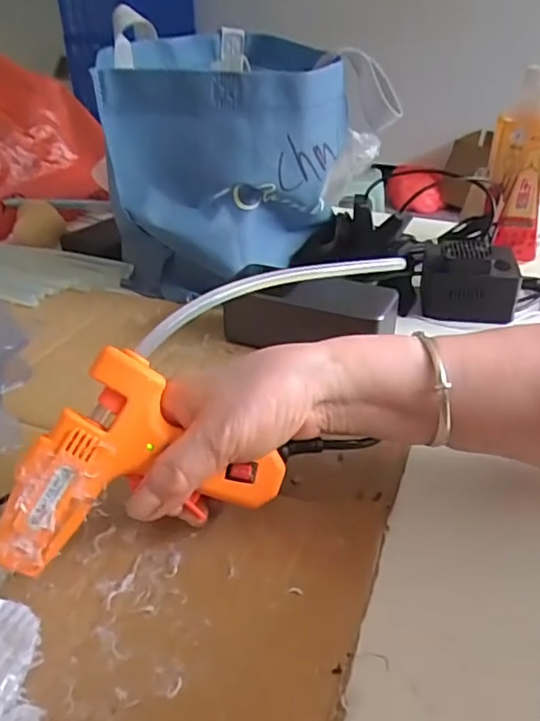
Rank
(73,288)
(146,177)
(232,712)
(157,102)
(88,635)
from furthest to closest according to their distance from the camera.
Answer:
1. (73,288)
2. (146,177)
3. (157,102)
4. (88,635)
5. (232,712)

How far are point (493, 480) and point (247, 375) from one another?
0.562ft

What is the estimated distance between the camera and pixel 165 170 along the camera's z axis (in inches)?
19.49

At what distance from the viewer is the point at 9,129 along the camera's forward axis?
2.804 feet

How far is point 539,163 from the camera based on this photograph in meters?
0.565

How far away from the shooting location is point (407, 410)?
12.34 inches

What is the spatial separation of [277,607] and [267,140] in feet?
1.153

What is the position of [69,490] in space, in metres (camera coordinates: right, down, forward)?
(-0.094, 0.061, 0.281)

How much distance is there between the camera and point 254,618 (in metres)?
0.279

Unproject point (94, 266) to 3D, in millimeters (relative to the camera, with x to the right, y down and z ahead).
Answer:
(-179, -96, 607)

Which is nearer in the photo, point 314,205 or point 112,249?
point 314,205

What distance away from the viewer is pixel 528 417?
0.309 m

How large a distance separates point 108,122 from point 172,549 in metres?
0.335

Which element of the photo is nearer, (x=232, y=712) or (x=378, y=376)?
(x=232, y=712)

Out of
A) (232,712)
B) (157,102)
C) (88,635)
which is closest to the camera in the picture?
(232,712)

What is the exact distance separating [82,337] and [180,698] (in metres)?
0.321

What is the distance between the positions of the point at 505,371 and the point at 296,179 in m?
0.273

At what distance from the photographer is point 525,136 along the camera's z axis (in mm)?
564

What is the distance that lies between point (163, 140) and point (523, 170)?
1.140 feet

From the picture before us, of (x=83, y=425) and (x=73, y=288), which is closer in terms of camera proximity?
(x=83, y=425)

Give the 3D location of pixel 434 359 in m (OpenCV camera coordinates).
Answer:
(0.086, -0.001, 0.312)

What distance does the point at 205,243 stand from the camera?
0.524 metres

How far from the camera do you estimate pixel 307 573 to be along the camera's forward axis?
300mm
